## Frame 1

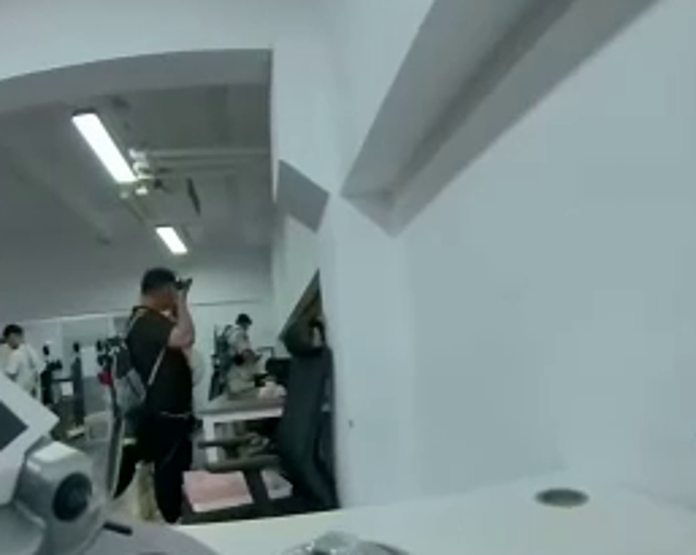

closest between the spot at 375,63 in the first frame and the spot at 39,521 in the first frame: spot at 39,521 in the first frame
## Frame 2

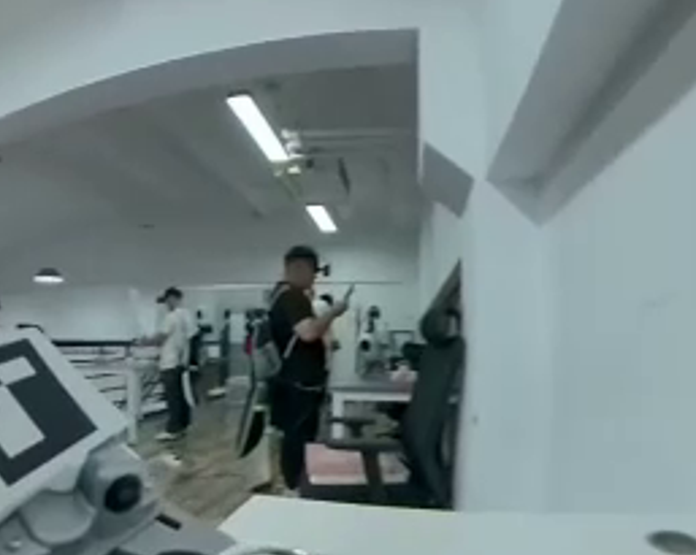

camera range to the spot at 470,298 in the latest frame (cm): 130
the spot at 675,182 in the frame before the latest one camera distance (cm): 39
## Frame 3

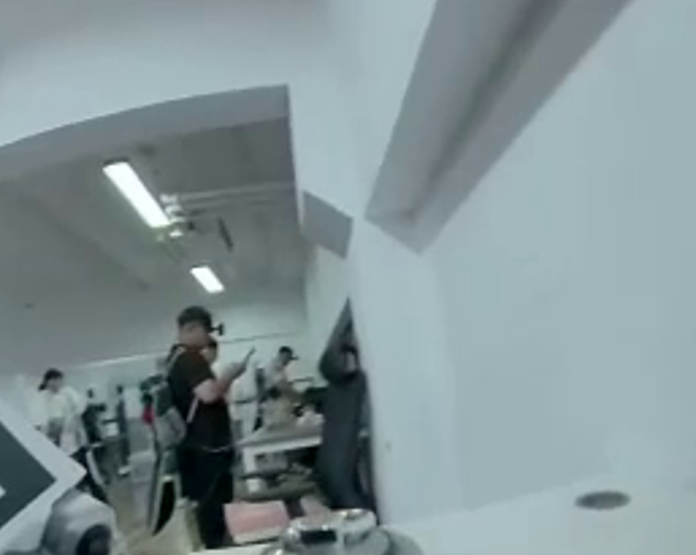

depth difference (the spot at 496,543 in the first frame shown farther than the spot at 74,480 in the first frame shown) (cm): 23
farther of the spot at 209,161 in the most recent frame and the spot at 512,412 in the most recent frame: spot at 209,161 in the most recent frame
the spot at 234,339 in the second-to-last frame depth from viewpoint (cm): 412
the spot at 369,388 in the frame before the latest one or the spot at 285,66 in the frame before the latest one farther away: spot at 369,388 in the frame before the latest one
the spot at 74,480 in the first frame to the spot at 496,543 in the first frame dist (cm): 39
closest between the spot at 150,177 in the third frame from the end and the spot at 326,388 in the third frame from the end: spot at 326,388 in the third frame from the end
